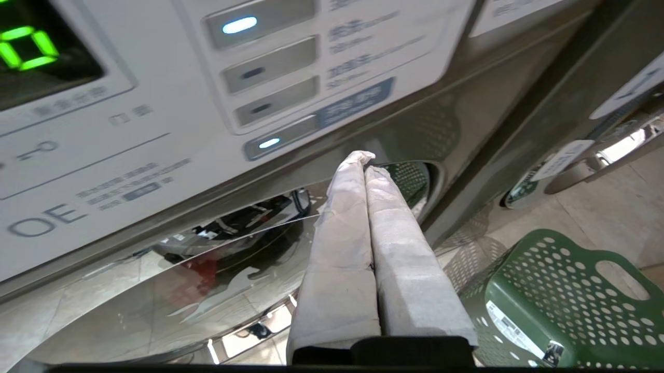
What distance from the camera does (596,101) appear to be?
0.33m

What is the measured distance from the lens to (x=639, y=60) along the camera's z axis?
0.27 m

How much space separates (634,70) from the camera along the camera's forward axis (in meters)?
0.29

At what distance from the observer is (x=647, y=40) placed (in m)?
0.25

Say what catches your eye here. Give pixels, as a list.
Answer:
- lowest button (280, 137)
- top button (259, 24)
- white control panel (156, 103)

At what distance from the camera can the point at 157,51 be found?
10.6 centimetres

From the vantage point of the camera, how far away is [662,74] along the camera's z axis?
30.6 cm
